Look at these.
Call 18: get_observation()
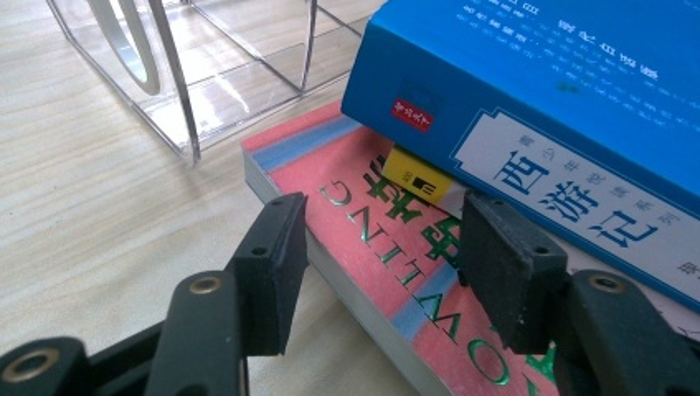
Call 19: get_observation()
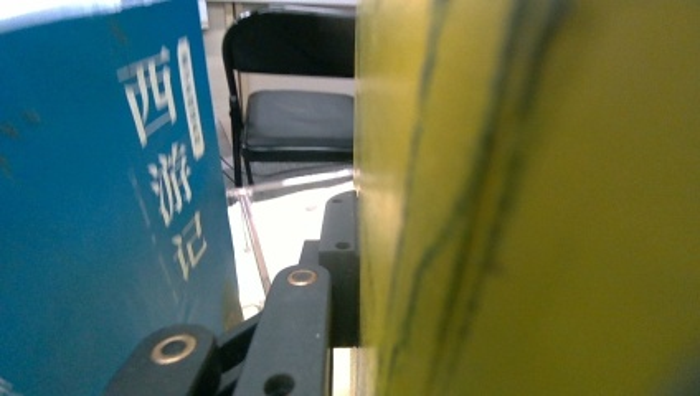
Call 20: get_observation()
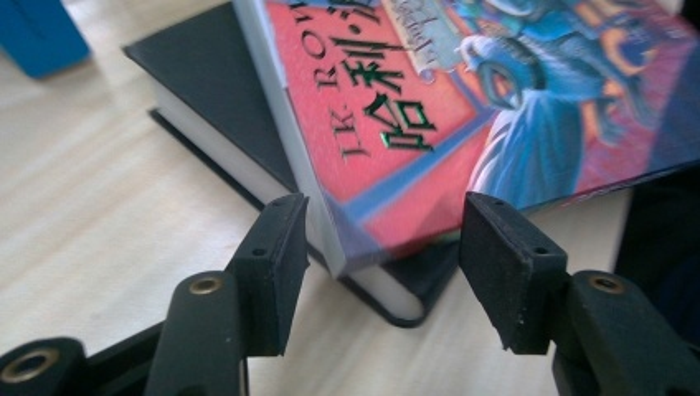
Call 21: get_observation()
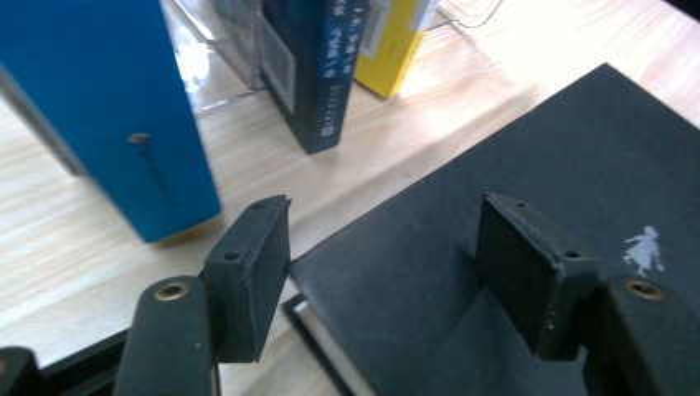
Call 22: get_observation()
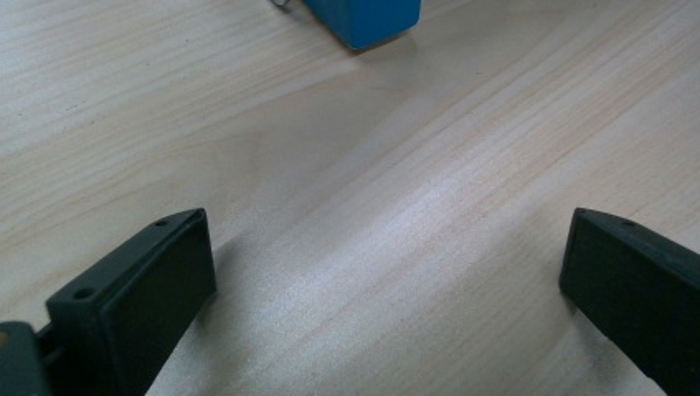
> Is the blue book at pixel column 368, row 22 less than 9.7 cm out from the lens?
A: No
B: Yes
A
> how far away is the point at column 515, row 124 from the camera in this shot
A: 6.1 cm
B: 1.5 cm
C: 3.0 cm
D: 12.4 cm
D
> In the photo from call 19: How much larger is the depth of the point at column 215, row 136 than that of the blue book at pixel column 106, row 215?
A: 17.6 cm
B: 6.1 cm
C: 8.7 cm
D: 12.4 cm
B
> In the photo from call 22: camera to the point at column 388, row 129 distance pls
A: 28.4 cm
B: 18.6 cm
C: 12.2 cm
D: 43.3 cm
C
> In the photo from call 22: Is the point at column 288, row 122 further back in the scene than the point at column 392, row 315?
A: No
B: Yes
B
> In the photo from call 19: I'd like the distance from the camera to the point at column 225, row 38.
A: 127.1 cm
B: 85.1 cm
B
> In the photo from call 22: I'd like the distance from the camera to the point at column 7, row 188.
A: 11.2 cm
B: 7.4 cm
A
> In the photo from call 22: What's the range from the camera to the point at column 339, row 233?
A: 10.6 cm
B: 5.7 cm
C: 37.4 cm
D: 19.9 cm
A
